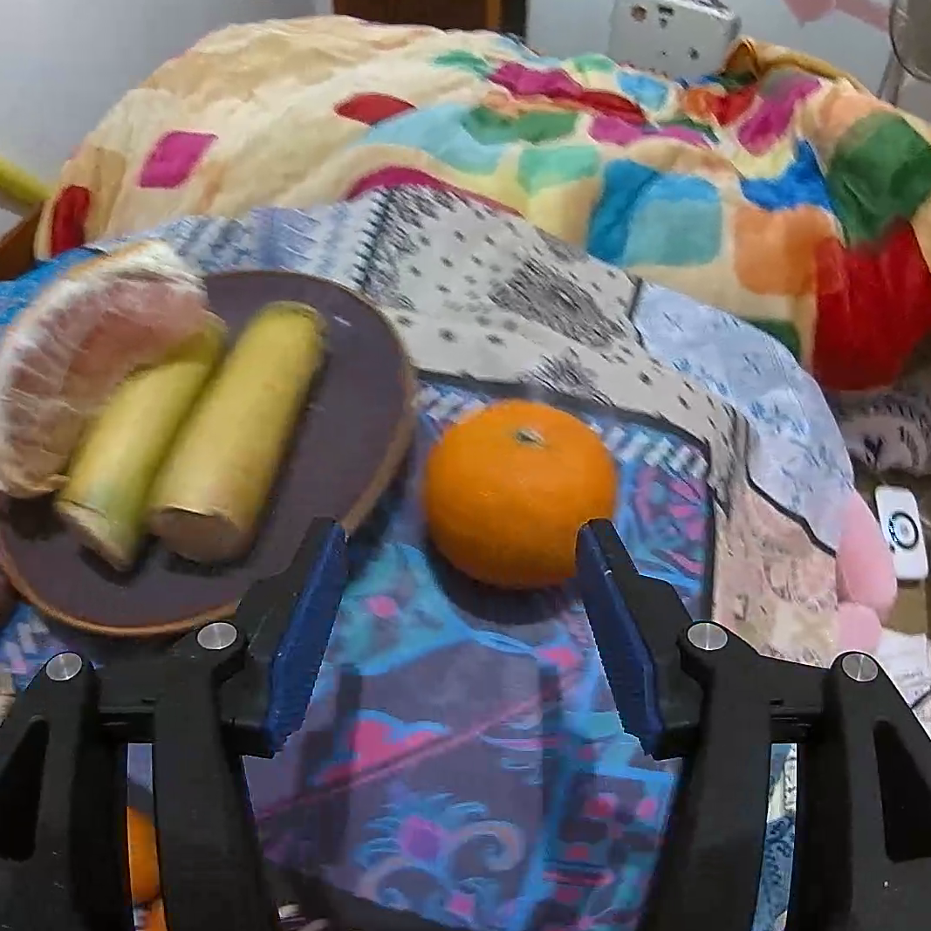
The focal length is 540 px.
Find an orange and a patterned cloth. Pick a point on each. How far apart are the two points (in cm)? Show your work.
Orange: at (514, 479), depth ≈ 15.3 cm
Patterned cloth: at (465, 778), depth ≈ 12.9 cm
Gap across the image ≈ 8.8 cm
Depth gap = 15.3 − 12.9 = 2.4 cm
Total distance = √(gap across the image² + depth gap²) = √(8.8² + 2.4²) = 9.1 cm
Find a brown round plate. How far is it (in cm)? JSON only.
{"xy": [353, 432], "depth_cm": 19.9}
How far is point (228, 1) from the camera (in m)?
1.52
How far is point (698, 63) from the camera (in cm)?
118.9
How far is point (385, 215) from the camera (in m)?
0.37
